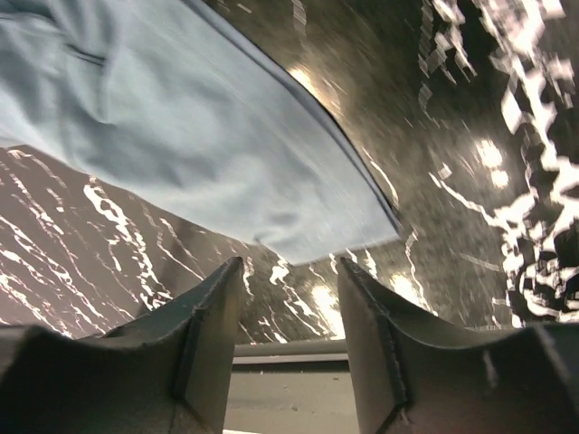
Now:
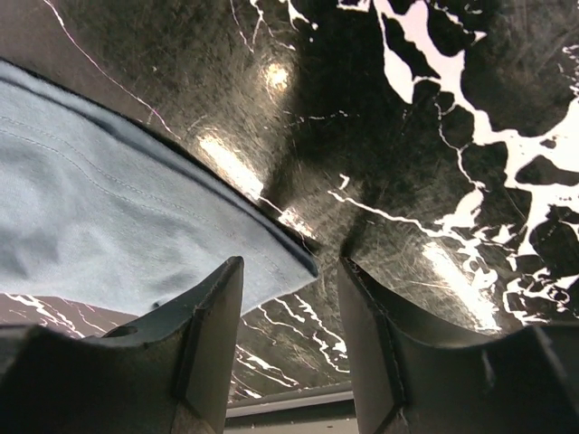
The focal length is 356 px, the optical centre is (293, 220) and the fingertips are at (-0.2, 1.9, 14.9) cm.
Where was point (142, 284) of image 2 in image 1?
[266, 212]
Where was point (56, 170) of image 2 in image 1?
[237, 114]
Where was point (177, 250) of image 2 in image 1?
[300, 194]
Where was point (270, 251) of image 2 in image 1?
[368, 210]
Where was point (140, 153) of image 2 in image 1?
[313, 118]
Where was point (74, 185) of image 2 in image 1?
[252, 128]
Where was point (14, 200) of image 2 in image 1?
[193, 127]
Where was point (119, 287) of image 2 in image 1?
[244, 212]
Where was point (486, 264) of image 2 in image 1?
[518, 251]
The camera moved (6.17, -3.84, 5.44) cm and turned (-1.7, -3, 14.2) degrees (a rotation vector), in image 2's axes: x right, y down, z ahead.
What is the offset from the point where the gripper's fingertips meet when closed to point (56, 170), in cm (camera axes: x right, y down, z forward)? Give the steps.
Same point in image 1: (237, 114)
Lens distortion: small
Without the rotation = (237, 114) rotated by (1.7, 3, -14.2) degrees = (230, 118)
Parallax in x = 230 - 56 = 174 px
Pixels from centre = 230 - 293 = -63 px
Depth = (focal length * move right - pixels from centre * move ahead) / parallax = (356 * 6.17 - (-63) * 5.44) / 174 = (2196.52 - (-342.72)) / 174 = 2539.24 / 174 = 14.6 cm
Right of the camera: about -9.9 cm
Down from the camera: about -2.1 cm
From the fingertips = (right, down, depth) - fingertips = (-9.9, -2.1, 14.6) - (-0.2, 1.9, 14.9) = (-9.7, -4.0, -0.3) cm
Between the fingers? no
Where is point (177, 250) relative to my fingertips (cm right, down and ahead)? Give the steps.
Same point in image 1: (300, 194)
Lens distortion: small
Without the rotation = (300, 194) rotated by (1.7, 3, -14.2) degrees = (311, 180)
Parallax in x = 311 - 177 = 134 px
Pixels from centre = 311 - 293 = 18 px
Depth = (focal length * move right - pixels from centre * move ahead) / parallax = (356 * 6.17 - 18 * 5.44) / 134 = (2196.52 - 97.92) / 134 = 2098.6 / 134 = 15.7 cm
Right of the camera = (x - centre x) * depth / focal length = (177 - 293) * 15.7 / 356 = -5.1 cm
Down from the camera = (y - centre y) * depth / focal length = (250 - 220) * 15.7 / 356 = 1.3 cm
From the fingertips = (right, down, depth) - fingertips = (-5.1, 1.3, 15.7) - (-0.2, 1.9, 14.9) = (-4.9, -0.6, 0.8) cm
Between the fingers? maybe
